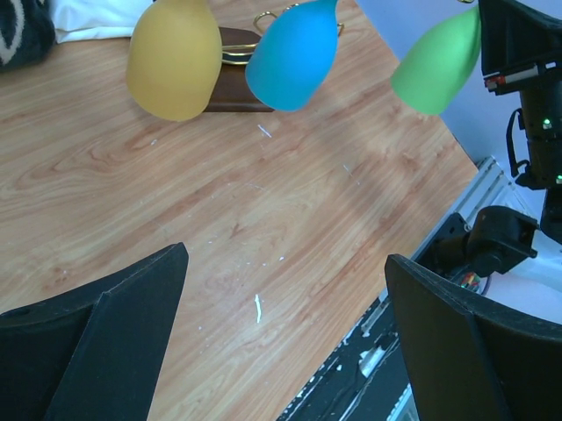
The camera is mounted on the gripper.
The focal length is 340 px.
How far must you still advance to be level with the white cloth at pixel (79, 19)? 0.348 m
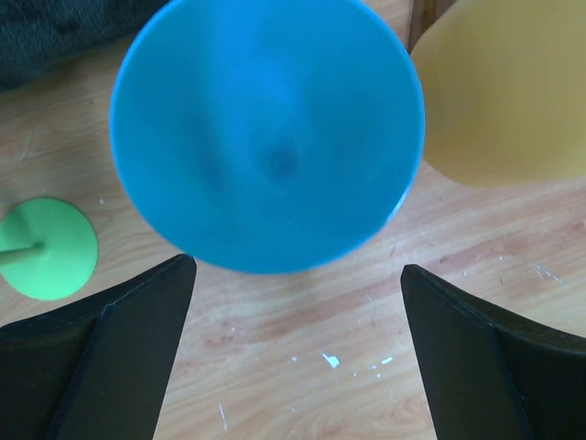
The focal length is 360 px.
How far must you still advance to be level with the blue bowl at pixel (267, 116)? 0.043 m
